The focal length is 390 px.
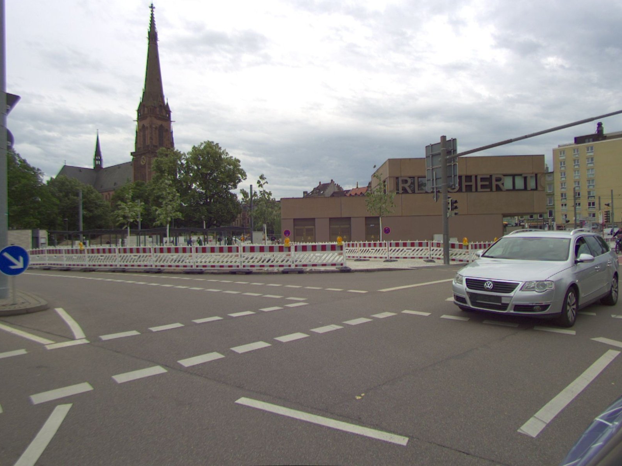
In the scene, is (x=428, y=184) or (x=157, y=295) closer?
(x=157, y=295)

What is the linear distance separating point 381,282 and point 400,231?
70.8 feet

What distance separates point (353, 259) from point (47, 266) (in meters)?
17.3

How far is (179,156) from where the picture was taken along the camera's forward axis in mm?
77971

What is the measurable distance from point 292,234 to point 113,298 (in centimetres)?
2350

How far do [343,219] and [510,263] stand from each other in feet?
85.2

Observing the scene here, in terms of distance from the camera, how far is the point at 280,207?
26191mm

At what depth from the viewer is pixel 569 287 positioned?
6074 millimetres

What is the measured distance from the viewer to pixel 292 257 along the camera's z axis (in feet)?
80.8

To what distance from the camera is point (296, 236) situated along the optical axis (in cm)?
3254

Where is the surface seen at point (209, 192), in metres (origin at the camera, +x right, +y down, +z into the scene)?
(-19.51, -7.42, 73.46)

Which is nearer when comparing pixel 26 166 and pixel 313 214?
pixel 313 214

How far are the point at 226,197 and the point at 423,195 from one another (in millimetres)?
52108

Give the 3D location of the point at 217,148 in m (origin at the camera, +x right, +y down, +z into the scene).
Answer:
(-19.38, -16.76, 78.81)

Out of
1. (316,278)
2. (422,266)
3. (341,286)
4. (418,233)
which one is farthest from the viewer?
(418,233)

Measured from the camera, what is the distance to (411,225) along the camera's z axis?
32225mm

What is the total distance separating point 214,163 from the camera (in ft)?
252

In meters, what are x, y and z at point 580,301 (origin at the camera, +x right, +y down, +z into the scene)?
(4.29, 1.04, 6.31)

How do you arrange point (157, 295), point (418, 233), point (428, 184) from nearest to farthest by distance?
1. point (157, 295)
2. point (428, 184)
3. point (418, 233)

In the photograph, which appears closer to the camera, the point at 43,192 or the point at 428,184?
the point at 428,184

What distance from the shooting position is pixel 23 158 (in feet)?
253

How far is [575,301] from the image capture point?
620 cm

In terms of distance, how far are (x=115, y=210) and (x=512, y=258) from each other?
26.2m
